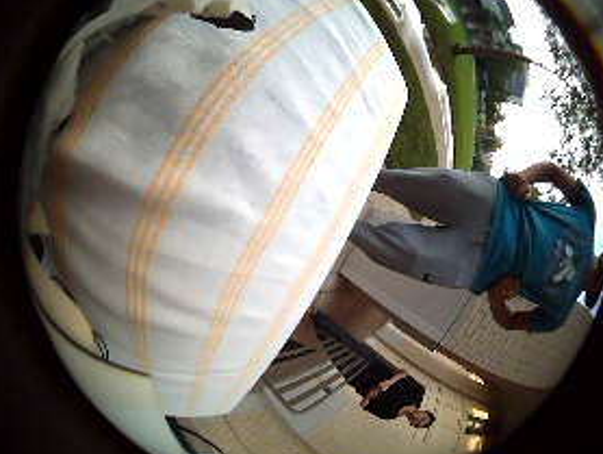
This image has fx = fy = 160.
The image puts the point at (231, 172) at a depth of 8.0 centimeters.
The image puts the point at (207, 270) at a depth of 9.5 centimeters.
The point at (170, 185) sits 6.5 centimeters from the camera.
